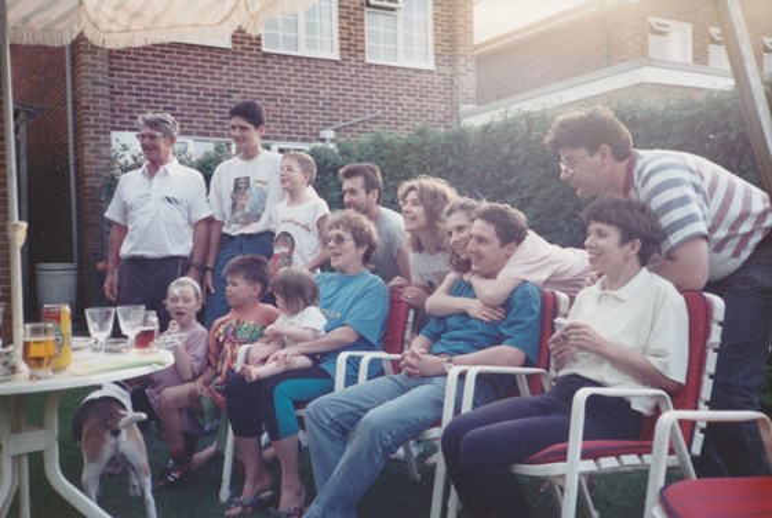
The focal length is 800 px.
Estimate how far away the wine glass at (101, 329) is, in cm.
312.9
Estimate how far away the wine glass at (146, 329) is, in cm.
321.1
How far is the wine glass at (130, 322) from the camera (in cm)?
316.2
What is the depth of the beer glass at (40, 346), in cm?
267.8
